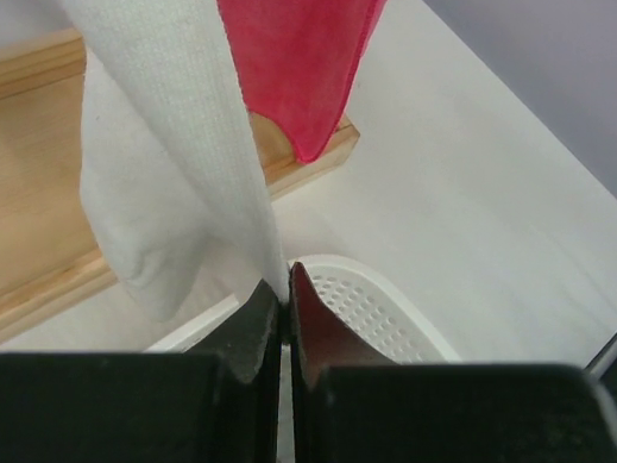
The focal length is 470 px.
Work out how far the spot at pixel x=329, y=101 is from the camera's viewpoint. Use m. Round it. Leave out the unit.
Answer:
0.38
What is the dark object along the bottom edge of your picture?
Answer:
It is your own black gripper, with its fingers pinching some fabric.
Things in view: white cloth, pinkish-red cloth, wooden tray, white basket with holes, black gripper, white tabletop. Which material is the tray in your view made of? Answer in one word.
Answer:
Wood
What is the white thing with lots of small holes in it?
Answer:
A perforated plastic basket
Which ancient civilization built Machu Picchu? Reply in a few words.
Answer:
The Inca civilization
